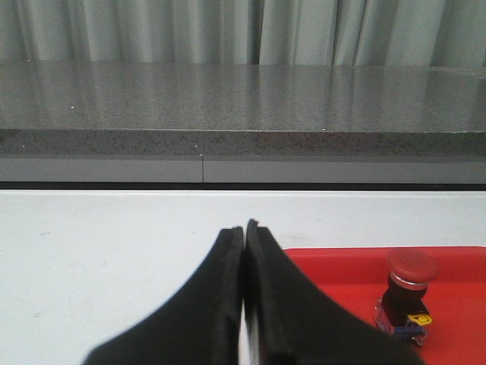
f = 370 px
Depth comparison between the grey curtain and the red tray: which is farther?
grey curtain
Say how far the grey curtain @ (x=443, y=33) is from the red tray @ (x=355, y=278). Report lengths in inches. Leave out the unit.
36.9
